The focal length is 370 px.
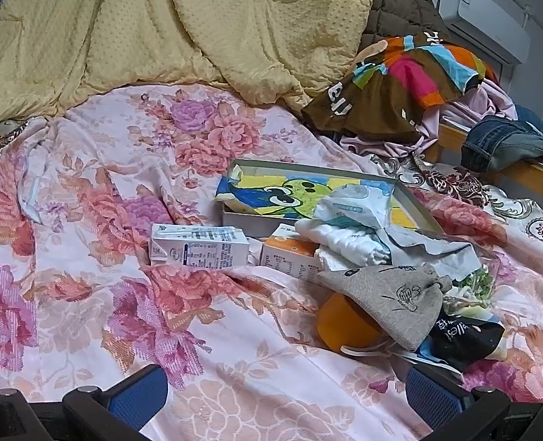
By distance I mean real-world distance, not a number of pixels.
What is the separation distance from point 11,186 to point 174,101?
60.3 centimetres

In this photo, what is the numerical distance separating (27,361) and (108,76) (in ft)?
2.74

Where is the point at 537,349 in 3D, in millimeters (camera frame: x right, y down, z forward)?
(329, 146, 347)

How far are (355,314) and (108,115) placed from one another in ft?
2.40

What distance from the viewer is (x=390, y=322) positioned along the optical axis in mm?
262

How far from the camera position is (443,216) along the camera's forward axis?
2.100ft

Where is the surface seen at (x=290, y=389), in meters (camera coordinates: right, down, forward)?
(0.013, 0.120, 0.245)

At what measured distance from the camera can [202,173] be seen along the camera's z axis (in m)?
0.74

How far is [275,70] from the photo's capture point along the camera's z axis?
1.00m

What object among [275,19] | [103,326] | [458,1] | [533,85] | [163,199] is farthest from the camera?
[533,85]

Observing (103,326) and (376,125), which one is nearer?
(103,326)

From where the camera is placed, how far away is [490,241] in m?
0.56

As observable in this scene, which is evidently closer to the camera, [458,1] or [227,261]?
[227,261]

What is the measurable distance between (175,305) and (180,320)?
0.02m

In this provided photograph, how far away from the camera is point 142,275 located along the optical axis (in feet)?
1.07

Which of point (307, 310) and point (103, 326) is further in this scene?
point (307, 310)

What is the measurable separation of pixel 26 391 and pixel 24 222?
0.19 metres

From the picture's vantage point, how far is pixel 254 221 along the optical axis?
52.2 centimetres

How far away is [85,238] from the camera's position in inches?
13.23

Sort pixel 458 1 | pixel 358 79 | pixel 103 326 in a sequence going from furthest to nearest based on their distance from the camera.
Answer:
pixel 458 1 > pixel 358 79 > pixel 103 326

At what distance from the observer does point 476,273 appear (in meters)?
0.40

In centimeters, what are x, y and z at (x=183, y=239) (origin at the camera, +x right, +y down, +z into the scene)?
(-9.7, 2.0, 40.1)

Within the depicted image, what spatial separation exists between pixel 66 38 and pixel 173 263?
2.921 ft
